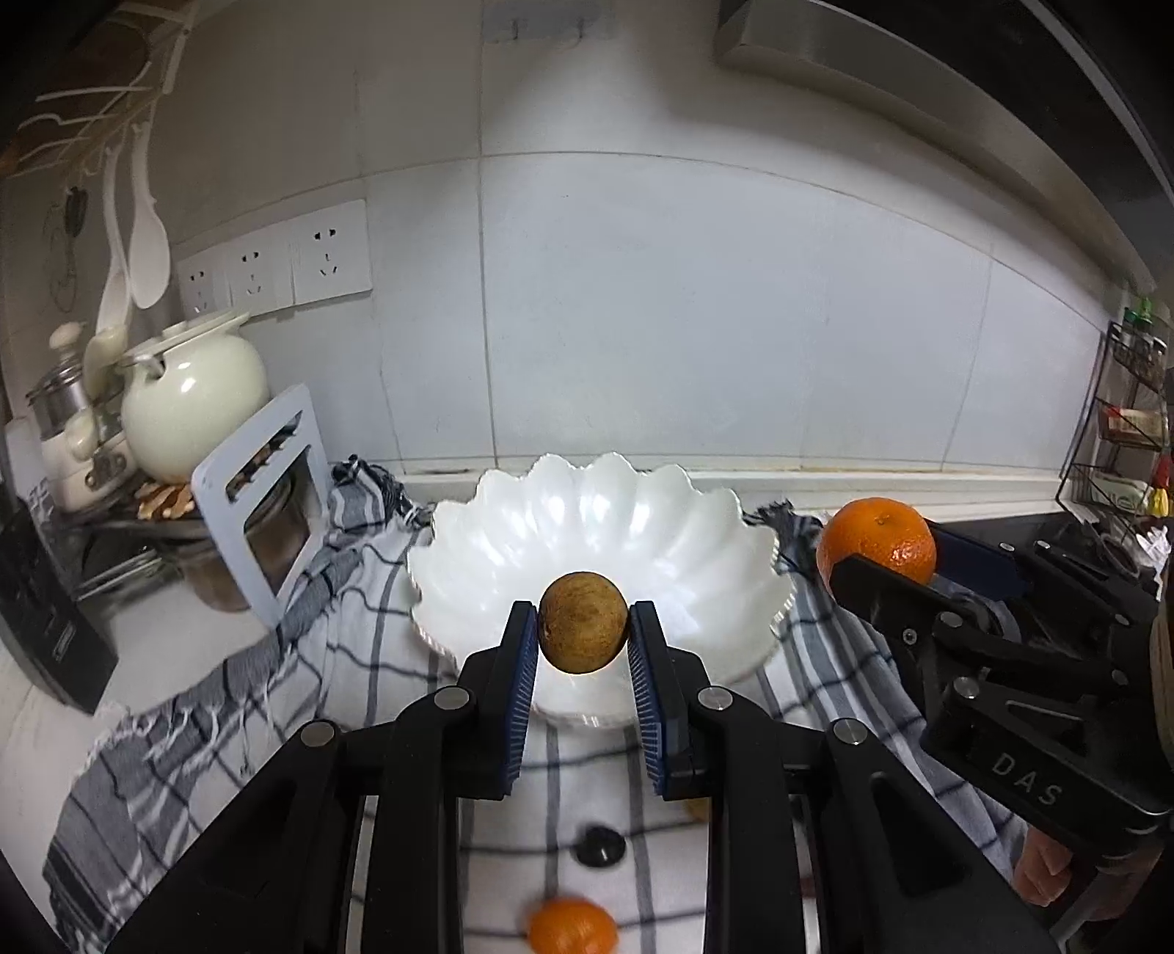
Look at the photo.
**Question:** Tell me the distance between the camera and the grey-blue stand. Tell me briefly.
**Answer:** The grey-blue stand sits about 0.342 m away.

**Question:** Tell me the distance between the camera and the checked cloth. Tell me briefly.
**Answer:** The checked cloth sits about 0.253 m away.

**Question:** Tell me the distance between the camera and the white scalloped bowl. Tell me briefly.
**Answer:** The white scalloped bowl sits about 0.423 m away.

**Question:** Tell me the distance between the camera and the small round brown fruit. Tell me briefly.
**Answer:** The small round brown fruit sits about 0.111 m away.

